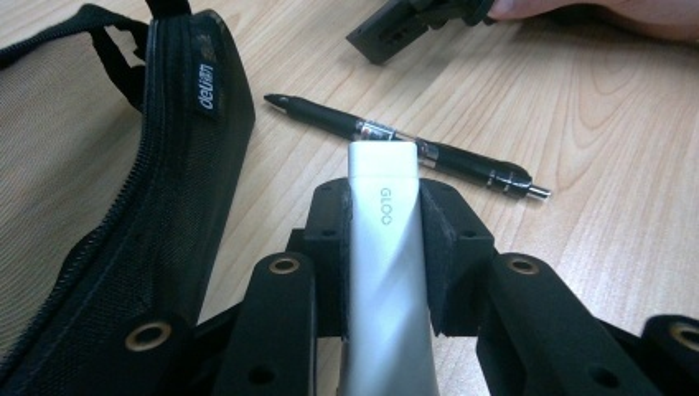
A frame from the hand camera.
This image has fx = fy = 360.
Would you say point [530, 279] or point [518, 213] is farther from the camera?
Point [518, 213].
Depth to point [96, 23], please. (Unit: inches)
5.1 inches.
hey which is further back, point [319, 172] or point [360, 169]
Point [319, 172].
Camera-wise, point [198, 45] or point [574, 164], which is closer?
Point [198, 45].
